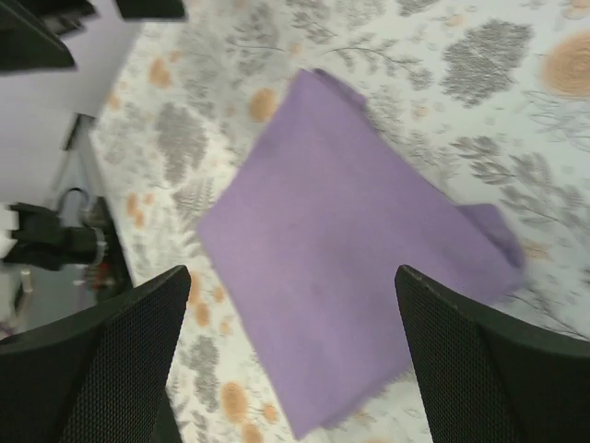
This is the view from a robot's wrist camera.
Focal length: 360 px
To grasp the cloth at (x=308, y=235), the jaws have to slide right.
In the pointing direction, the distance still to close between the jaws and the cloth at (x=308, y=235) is 5 inches.
